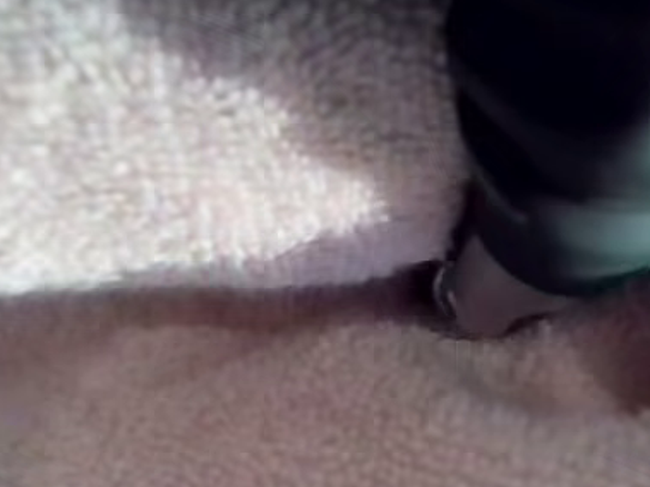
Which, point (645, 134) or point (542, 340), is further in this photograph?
point (542, 340)

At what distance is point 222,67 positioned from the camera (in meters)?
0.08

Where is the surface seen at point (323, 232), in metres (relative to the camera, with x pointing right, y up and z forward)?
(0.000, 0.002, 0.076)

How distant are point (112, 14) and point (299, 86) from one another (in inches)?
1.17

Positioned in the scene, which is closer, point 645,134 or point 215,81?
point 645,134

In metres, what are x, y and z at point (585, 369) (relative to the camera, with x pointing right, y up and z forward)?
(0.040, -0.019, 0.076)

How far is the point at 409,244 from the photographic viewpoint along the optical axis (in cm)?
7.7

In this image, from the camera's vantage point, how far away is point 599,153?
5.7 cm

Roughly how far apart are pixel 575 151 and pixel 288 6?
0.05m

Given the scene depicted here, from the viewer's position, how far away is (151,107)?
0.265 ft

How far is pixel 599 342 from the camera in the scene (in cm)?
7.6

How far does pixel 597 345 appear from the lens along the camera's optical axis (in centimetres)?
7.6

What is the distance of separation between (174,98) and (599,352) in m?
0.07

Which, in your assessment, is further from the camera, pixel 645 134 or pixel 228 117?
pixel 228 117

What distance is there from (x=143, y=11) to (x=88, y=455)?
2.79 inches

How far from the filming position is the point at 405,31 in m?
0.07

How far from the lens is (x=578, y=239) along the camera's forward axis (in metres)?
0.07

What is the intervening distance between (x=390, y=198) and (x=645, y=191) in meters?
0.03

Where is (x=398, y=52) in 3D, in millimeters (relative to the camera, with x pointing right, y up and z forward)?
(11, 28, 75)

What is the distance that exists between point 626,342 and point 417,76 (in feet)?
0.17

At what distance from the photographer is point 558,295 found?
70 millimetres
